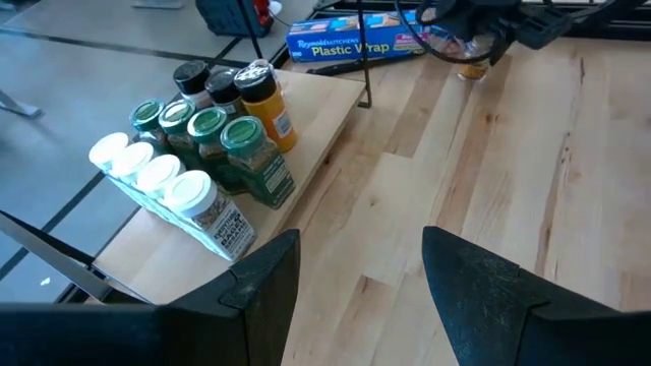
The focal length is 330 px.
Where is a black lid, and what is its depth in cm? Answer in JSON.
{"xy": [190, 72], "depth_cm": 40.7}
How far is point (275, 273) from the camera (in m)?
0.075
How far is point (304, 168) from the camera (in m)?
0.426
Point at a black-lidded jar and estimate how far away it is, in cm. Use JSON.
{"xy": [220, 82], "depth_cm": 39.3}
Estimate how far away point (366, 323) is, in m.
0.340
